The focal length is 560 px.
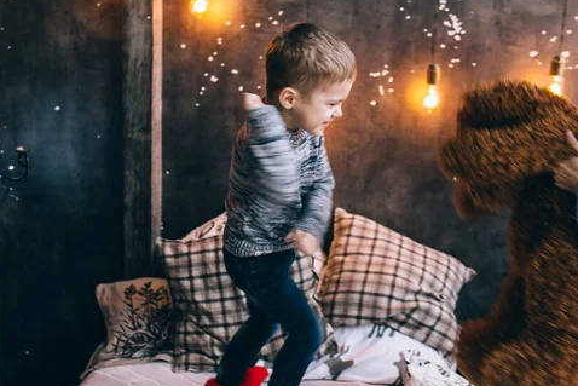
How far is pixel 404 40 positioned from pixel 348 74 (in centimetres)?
131

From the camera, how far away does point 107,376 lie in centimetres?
203

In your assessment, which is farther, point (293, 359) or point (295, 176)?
point (293, 359)

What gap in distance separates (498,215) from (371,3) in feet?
3.68

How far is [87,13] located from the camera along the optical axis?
8.54ft

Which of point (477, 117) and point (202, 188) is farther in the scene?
point (202, 188)

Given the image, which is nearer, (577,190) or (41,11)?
(577,190)

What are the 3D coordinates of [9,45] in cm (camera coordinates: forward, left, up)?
(265, 129, 68)

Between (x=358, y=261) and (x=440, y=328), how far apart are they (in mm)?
423

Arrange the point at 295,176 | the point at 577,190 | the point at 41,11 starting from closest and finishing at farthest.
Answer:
the point at 577,190 < the point at 295,176 < the point at 41,11

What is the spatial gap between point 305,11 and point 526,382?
194 centimetres

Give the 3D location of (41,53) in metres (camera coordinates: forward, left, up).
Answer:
(2.64, 1.14, 0.64)

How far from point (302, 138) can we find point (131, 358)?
1.20 metres

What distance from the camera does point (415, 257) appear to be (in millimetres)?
2398

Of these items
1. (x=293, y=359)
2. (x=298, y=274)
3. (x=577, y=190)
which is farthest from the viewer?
(x=298, y=274)

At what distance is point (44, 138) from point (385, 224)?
1651 millimetres

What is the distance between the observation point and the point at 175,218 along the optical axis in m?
2.70

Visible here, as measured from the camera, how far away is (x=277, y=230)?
4.88 feet

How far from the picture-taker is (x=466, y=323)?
48.0 inches

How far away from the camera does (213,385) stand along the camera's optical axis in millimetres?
1792

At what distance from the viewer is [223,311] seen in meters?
2.17

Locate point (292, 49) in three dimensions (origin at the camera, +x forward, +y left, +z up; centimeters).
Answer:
(131, -1, 33)

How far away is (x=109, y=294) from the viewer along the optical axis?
7.85 feet
